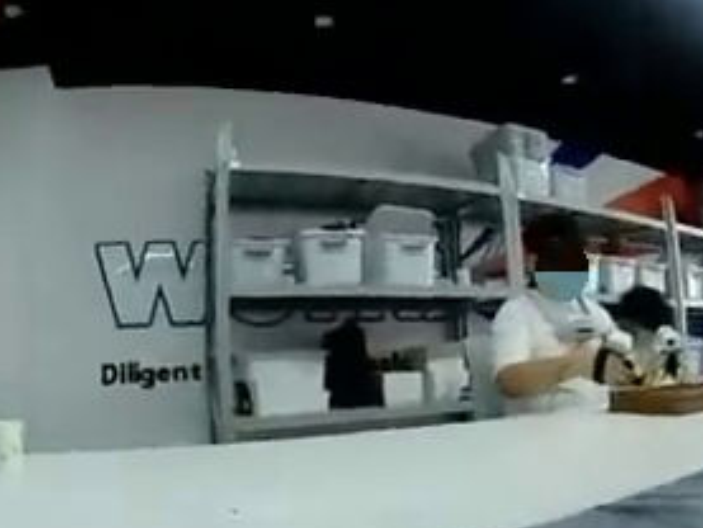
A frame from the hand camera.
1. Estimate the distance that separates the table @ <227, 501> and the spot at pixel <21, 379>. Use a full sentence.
A straight line from the table @ <227, 501> to the spot at pixel <21, 379> would be 2.19 m long.
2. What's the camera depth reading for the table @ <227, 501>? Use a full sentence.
The photo places the table @ <227, 501> at a depth of 0.57 m.
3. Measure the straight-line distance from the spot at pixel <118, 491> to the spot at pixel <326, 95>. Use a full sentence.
Measured point to point, the spot at pixel <118, 491> and the spot at pixel <326, 95> are 3.03 m apart.
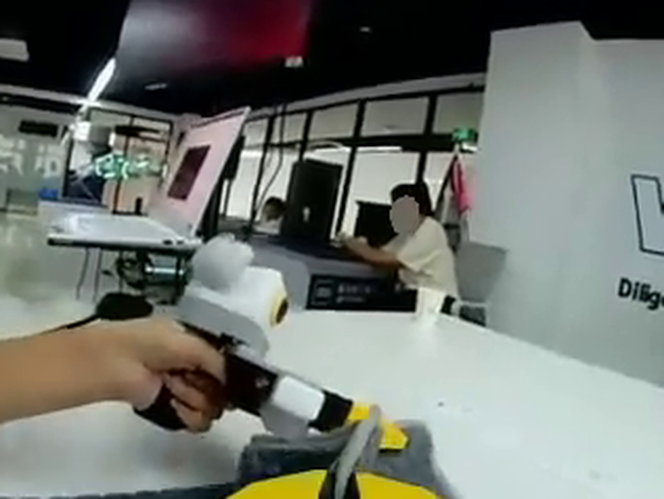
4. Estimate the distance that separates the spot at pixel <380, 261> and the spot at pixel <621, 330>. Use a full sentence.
A straight line from the spot at pixel <380, 261> to the spot at pixel <621, 330> would be 1.53 m long.
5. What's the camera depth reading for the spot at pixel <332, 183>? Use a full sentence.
The photo places the spot at pixel <332, 183> at a depth of 3.03 m.
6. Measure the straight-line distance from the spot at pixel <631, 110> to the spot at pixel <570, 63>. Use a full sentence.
Measured point to point, the spot at pixel <631, 110> and the spot at pixel <570, 63> are 0.49 m apart.
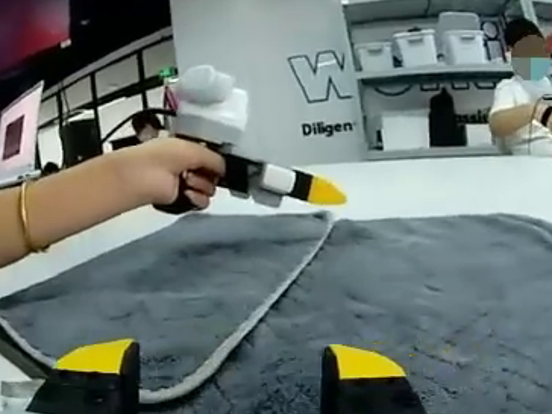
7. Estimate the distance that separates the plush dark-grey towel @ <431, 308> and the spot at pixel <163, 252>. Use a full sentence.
A straight line from the plush dark-grey towel @ <431, 308> to the spot at pixel <163, 252> would be 0.26 m long.
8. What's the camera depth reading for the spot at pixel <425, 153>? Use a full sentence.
The photo places the spot at pixel <425, 153> at a depth of 2.07 m.
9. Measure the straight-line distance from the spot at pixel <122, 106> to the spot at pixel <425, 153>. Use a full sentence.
Measured point to point, the spot at pixel <122, 106> and the spot at pixel <425, 153> are 3.96 m apart.
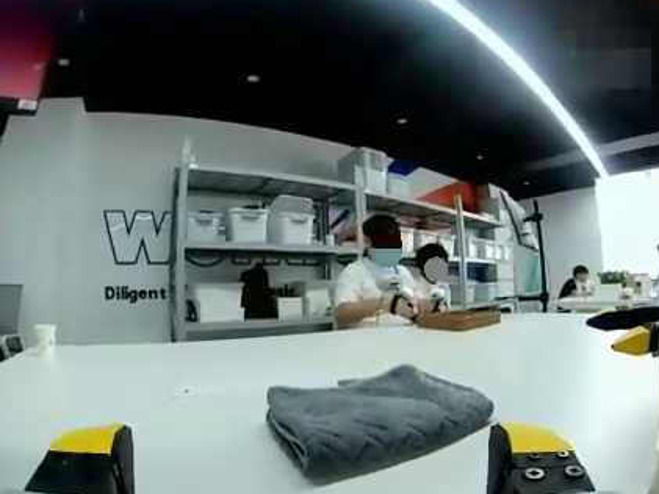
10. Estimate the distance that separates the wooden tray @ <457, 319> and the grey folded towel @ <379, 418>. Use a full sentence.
A straight line from the wooden tray @ <457, 319> to the grey folded towel @ <379, 418> would be 1.02 m long.
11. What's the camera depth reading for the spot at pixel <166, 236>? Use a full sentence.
The photo places the spot at pixel <166, 236> at a depth of 2.56 m.
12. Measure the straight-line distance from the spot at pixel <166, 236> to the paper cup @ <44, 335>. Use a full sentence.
Measured point to point, the spot at pixel <166, 236> and the paper cup @ <44, 335> are 2.06 m apart.
